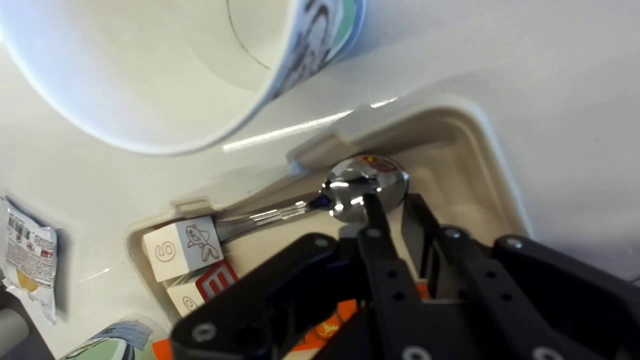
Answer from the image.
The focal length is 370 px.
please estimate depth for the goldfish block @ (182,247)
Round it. 0.21 meters
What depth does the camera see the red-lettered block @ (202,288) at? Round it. 0.22 meters
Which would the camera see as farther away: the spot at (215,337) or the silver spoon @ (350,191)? The silver spoon @ (350,191)
